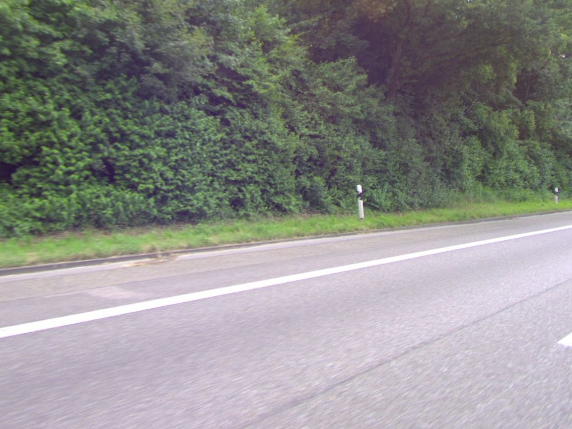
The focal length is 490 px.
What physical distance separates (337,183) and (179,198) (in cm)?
816

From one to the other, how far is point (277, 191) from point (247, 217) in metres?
2.28

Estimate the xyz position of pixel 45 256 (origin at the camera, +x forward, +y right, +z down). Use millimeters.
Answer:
(7883, -4044, 708)

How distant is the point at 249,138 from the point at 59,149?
6.17 metres

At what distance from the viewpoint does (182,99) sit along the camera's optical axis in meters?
13.9

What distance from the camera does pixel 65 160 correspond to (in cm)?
1027

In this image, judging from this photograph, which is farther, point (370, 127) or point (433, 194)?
point (433, 194)

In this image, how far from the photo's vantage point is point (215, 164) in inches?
539

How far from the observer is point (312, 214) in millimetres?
17243

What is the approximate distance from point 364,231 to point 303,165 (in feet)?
13.1

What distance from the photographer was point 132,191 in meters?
12.8

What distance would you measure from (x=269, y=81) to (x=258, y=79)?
0.49 m

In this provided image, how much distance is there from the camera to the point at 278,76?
1526 cm

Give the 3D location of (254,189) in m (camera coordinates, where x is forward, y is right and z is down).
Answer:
(14.98, -0.95, -0.74)

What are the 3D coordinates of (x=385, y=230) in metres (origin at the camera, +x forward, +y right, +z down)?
(15.76, 2.96, 0.43)

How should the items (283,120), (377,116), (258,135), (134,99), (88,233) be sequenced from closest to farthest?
1. (88,233)
2. (134,99)
3. (258,135)
4. (283,120)
5. (377,116)

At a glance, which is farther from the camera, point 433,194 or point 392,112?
point 433,194

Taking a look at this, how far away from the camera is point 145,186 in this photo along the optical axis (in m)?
11.7

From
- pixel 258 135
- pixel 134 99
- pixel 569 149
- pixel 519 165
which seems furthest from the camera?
pixel 569 149

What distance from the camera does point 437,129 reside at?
26.9m

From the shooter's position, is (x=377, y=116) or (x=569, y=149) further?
(x=569, y=149)

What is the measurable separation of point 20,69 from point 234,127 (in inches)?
240

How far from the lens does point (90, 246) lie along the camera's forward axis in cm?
870
